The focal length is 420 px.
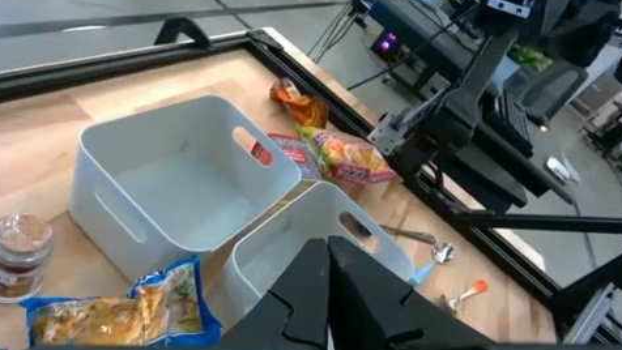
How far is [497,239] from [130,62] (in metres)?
0.673

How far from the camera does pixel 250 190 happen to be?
476 millimetres

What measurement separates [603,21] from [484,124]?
75.9 cm

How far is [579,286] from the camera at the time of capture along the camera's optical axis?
2.360ft

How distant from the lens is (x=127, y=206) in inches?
11.79

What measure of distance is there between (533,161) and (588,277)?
20.10 inches

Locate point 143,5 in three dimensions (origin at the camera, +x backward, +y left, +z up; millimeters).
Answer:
(-2576, 1045, 1051)

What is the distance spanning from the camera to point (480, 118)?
1.153m

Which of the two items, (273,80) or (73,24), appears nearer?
(273,80)

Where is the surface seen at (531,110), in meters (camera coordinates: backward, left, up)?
(-1.557, -0.785, 0.231)

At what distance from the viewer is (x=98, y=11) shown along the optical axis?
2.271 metres

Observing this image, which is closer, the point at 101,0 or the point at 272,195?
the point at 272,195

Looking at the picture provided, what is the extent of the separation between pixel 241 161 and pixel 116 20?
7.449 feet

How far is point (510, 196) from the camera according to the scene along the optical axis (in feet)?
3.628

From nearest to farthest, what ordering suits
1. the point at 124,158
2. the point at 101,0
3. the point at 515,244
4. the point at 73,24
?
the point at 124,158, the point at 515,244, the point at 73,24, the point at 101,0

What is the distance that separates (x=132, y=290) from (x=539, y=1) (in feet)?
1.489

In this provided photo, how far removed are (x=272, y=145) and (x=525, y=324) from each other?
0.507 metres

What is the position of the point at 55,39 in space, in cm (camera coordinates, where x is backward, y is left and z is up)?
(-191.7, 120.1, 63.5)

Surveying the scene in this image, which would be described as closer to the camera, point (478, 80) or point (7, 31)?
point (478, 80)

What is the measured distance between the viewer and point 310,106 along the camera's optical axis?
677mm

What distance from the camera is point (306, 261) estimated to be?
89 mm

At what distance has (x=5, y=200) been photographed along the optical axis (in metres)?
0.327

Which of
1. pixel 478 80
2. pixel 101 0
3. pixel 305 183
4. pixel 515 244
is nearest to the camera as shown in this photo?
pixel 305 183
